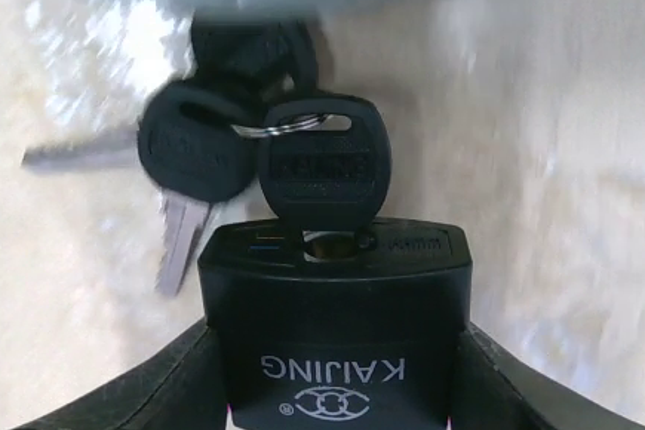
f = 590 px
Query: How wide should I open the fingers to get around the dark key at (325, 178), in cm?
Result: I'd put it at 2.6cm.
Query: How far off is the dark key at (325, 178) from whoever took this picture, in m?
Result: 0.114m from the camera.
